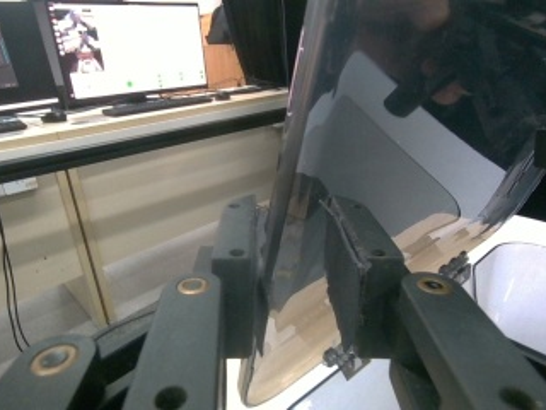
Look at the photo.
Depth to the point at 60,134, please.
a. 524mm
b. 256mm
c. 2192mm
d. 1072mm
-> d
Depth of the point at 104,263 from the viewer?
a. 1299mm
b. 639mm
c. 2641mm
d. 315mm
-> a
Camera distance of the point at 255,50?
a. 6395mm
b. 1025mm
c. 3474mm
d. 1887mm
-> d
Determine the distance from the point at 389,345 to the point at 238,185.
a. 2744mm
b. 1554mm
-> b
